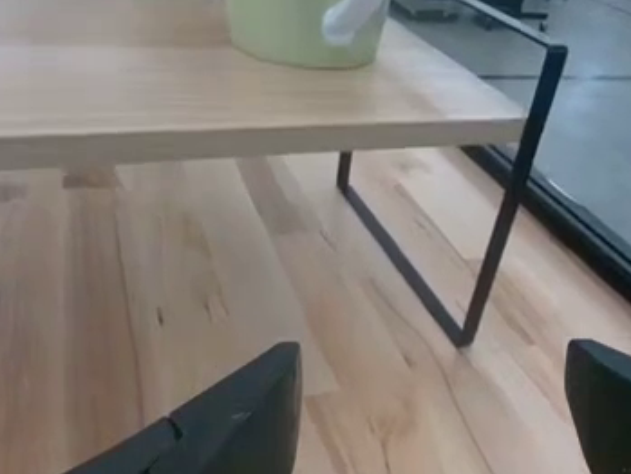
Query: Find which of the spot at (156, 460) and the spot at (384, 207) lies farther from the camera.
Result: The spot at (384, 207).
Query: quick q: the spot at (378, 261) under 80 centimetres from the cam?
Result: Yes.
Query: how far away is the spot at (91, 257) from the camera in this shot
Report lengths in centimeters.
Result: Approx. 38.6 centimetres.
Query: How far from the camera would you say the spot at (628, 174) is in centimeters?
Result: Approx. 259.2 centimetres.
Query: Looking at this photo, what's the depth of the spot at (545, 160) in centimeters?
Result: Approx. 264.6 centimetres.
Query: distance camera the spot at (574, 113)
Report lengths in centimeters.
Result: Approx. 317.1 centimetres.
